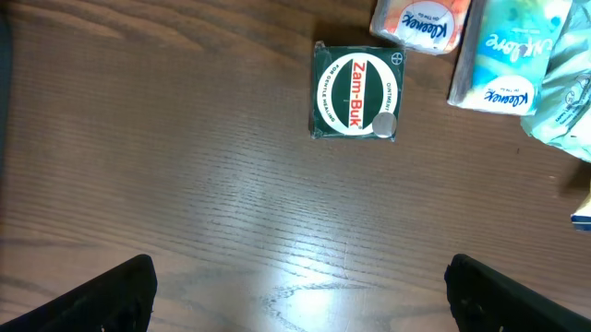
How far is the green packet at (357,73) beyond where the jaws currently end, along the gripper axis?
A. 13.8cm B. 23.7cm
A
how about the green packet at (357,73), up or down from the gripper's centerline in the gripper cam?
A. down B. up
B
Work out how the tool tip must move in its own frame to touch the teal pack at (559,124).
A. right: 17.8cm, up: 0.9cm, forward: 12.3cm B. left: 17.8cm, up: 0.9cm, forward: 12.3cm
A
Is the green packet at (357,73) on the left or right of the gripper as seen in the photo?
A. right B. left
A
